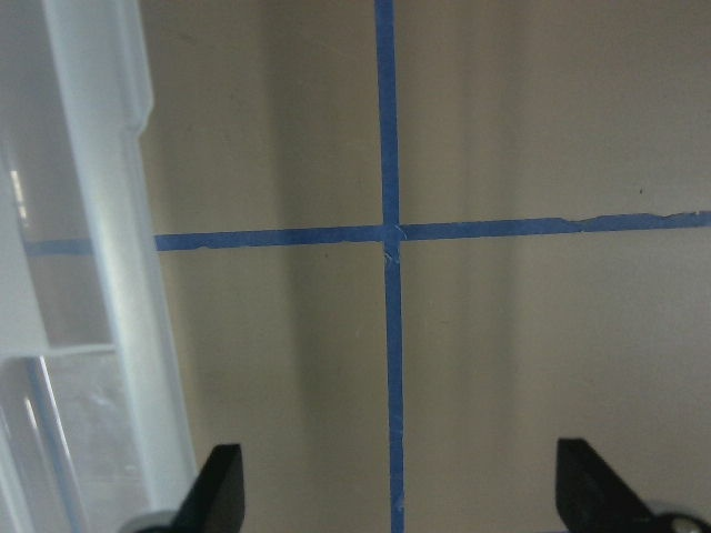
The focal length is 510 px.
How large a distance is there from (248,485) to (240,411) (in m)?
0.062

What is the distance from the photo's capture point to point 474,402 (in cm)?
34.8

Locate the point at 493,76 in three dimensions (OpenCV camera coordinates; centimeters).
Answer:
(7.3, -10.4, 28.6)

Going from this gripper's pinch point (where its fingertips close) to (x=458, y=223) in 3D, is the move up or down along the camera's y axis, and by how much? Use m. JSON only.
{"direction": "up", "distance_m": 0.084}

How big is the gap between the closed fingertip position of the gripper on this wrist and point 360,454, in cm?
21.5

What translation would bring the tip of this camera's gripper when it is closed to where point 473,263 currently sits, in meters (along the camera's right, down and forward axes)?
(0.058, -0.060, 0.159)

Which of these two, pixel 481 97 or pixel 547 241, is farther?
pixel 547 241

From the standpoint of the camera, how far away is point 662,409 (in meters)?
0.351

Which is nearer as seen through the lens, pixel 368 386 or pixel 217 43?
pixel 217 43

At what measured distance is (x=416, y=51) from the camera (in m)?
0.282

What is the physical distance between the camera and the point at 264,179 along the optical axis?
30.2 cm

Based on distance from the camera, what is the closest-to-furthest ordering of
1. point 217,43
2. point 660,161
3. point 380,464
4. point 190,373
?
point 217,43 < point 660,161 < point 190,373 < point 380,464

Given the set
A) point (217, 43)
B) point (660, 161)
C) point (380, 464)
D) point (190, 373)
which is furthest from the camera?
point (380, 464)

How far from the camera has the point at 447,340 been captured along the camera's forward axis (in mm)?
334

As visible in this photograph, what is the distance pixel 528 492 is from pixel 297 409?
7.05 inches

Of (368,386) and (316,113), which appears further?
(368,386)

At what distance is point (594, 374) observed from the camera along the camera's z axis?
13.50 inches

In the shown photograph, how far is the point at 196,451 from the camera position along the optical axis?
0.359 meters

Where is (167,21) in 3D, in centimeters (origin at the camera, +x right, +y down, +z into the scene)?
(-10.5, -13.1, 27.7)

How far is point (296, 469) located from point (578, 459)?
0.889 ft

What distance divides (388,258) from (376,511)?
19.4 cm

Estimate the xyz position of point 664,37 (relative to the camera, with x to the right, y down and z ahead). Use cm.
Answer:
(16.6, -12.4, 28.1)

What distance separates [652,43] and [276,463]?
13.89 inches

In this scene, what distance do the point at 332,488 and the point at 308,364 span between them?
0.100m

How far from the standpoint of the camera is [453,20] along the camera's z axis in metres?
0.278

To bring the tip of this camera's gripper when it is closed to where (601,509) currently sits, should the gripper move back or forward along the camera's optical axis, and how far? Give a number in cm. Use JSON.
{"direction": "back", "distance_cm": 4.1}

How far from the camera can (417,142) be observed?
29.7 cm
